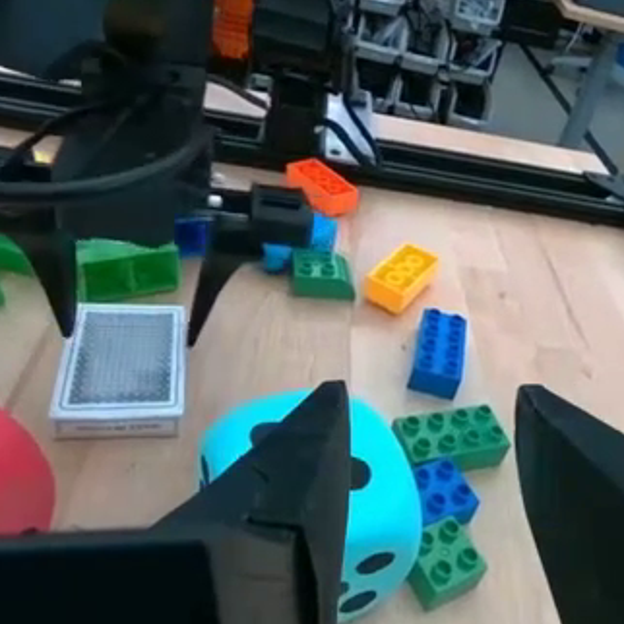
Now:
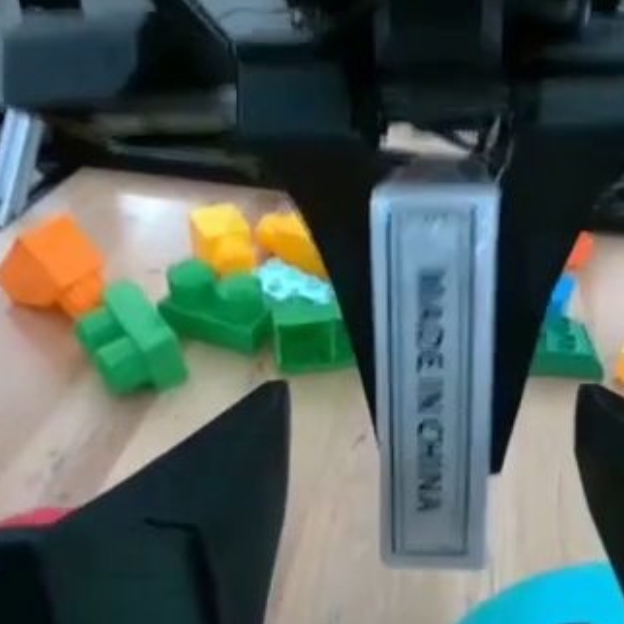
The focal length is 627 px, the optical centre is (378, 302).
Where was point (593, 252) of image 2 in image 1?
[359, 203]
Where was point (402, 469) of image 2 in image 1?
moved
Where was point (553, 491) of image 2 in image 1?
[305, 376]
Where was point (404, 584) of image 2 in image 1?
[186, 441]
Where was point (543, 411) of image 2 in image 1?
[306, 322]
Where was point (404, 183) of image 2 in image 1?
moved
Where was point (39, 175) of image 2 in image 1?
out of view
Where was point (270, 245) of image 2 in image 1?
hidden
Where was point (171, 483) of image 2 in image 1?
on the gripper
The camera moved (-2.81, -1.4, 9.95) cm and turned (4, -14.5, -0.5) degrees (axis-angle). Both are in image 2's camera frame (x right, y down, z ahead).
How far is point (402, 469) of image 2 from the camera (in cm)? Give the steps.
In image 1: it moved, so can't triangulate
Depth by eye ≈ 12.0 cm
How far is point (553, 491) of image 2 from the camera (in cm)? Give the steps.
In image 1: (305, 376)
Lens distortion: small
Corrected for the turn = (305, 376) rotated by (-4, 14.5, 0.5) degrees = (464, 421)
Disparity in x = 464 - 553 = -89 px
Pixels from centre = 464 - 378 = 86 px
Depth = (focal length * move right - pixels from centre * move ahead) / disparity = (627 * (-2.81) - 86 * 9.95) / (-89) = (-1761.87 - 855.7) / (-89) = -2617.57 / (-89) = 29.4 cm
